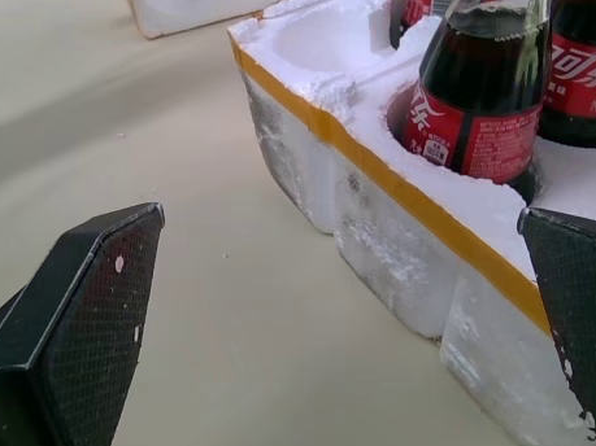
Need the closer of the point at <48, 101> and the point at <26, 209> to the camera.
=> The point at <26, 209>
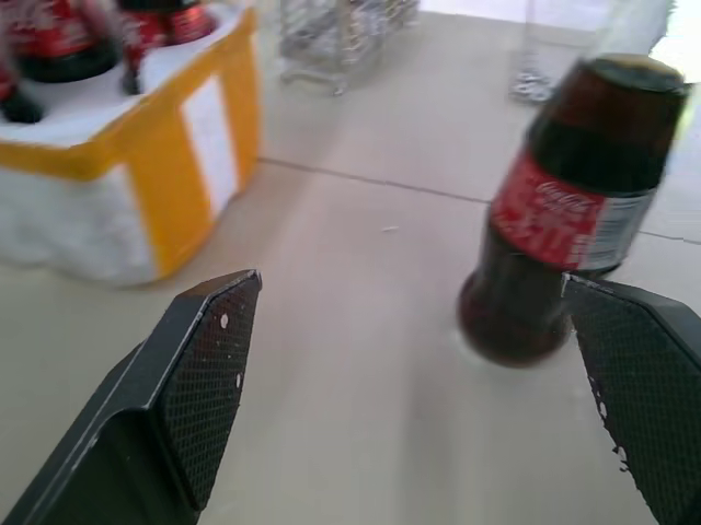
Need the closer of the point at <413, 195> and the point at <651, 490> to the camera.
=> The point at <651, 490>
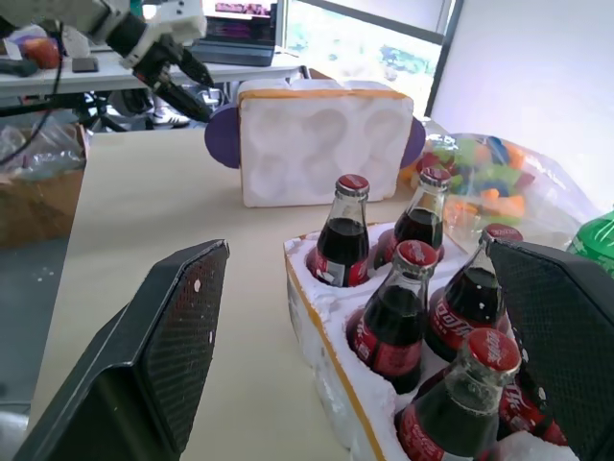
Need the closer of the point at <598, 122> and the point at <583, 420> to the camera.
=> The point at <583, 420>
